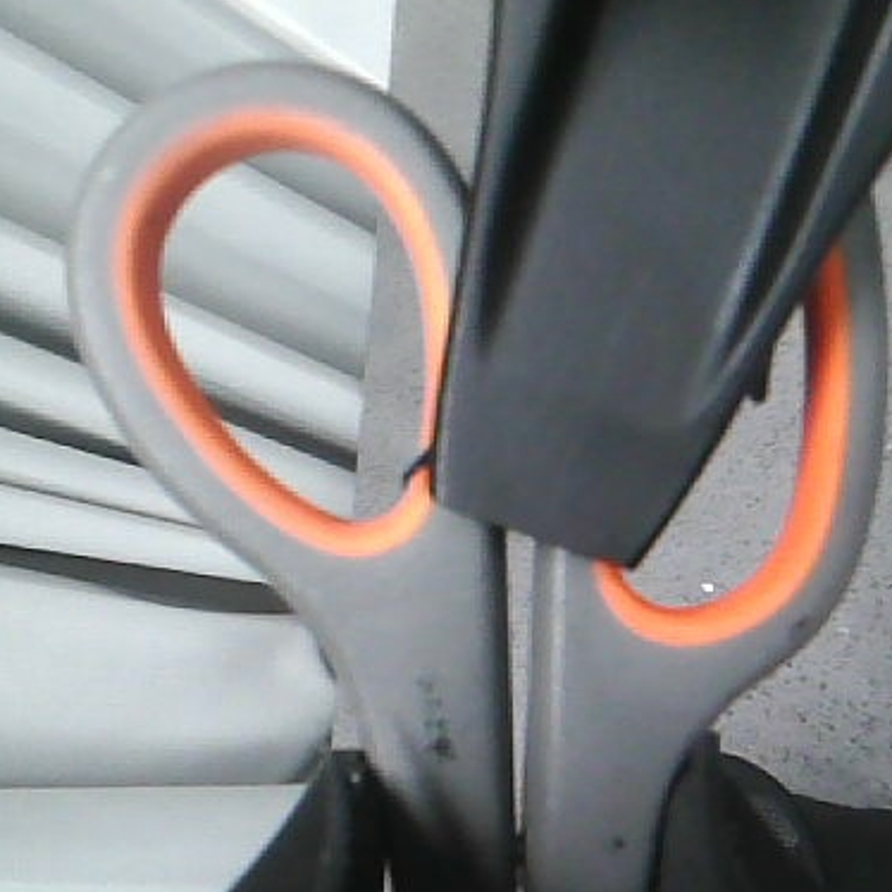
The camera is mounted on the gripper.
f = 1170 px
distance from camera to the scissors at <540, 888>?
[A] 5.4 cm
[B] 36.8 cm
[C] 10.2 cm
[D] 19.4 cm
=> [C] 10.2 cm
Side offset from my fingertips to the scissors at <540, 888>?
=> right: 0.1 cm
